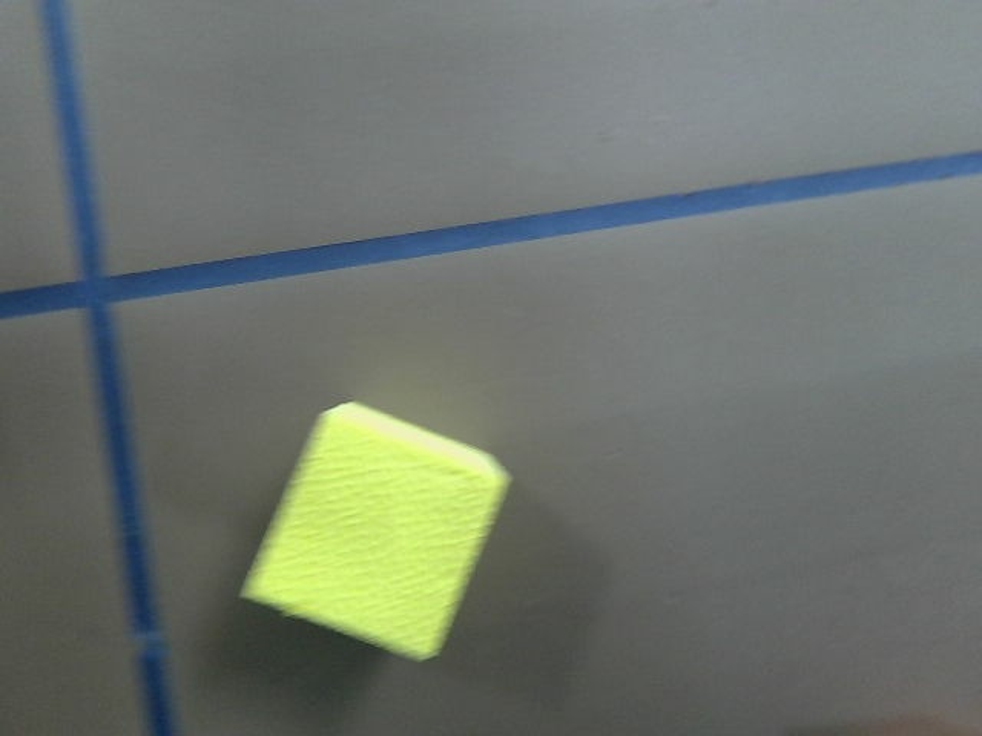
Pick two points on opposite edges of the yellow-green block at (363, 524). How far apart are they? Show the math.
True size ≈ 6.2 cm
Opposite edges: (286, 493), (471, 567)
Size in the image = sqrt((471 - 286)^2 + (567 - 493)^2) = 199 px
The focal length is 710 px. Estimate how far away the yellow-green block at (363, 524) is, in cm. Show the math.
Distance from the camera = focal length * true size / size in the image = 710 * 6.2 / 199 = 22.1 cm
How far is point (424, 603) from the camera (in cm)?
22.2
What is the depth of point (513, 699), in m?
0.288
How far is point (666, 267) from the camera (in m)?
0.296
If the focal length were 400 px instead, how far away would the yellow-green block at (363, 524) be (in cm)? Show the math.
Distance from the camera = focal length * true size / size in the image = 400 * 6.2 / 199 = 12.5 cm
